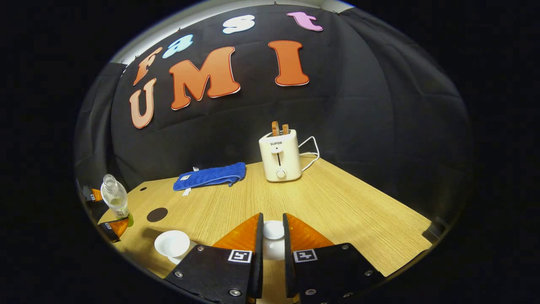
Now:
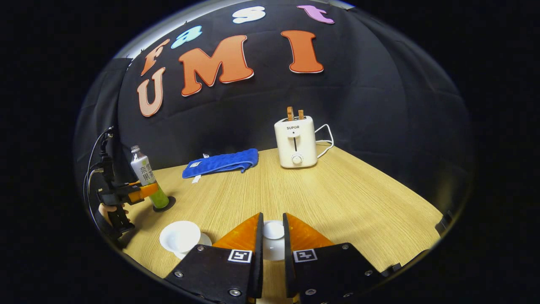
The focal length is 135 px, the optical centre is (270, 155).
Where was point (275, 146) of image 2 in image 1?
[260, 160]
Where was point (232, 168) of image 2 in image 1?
[220, 182]
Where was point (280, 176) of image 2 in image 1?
[265, 190]
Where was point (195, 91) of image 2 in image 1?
[184, 105]
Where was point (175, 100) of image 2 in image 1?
[165, 113]
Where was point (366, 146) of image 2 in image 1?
[352, 156]
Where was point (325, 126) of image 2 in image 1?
[311, 139]
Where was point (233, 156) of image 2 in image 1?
[221, 170]
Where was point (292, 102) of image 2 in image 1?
[277, 116]
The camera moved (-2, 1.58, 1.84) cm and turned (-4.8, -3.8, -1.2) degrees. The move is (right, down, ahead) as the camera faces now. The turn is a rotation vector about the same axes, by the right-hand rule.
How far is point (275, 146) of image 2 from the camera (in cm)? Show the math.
Match in image 1: (260, 160)
Lens distortion: small
Without the rotation = (260, 160) rotated by (4.8, 3.8, 1.2) degrees = (269, 149)
Shift in x = 269 - 275 = -6 px, too small to triangulate
Depth ≈ 66.9 cm
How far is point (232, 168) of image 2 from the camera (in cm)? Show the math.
Match in image 1: (220, 182)
Lens distortion: too large to triangulate
Depth ≈ 49.9 cm
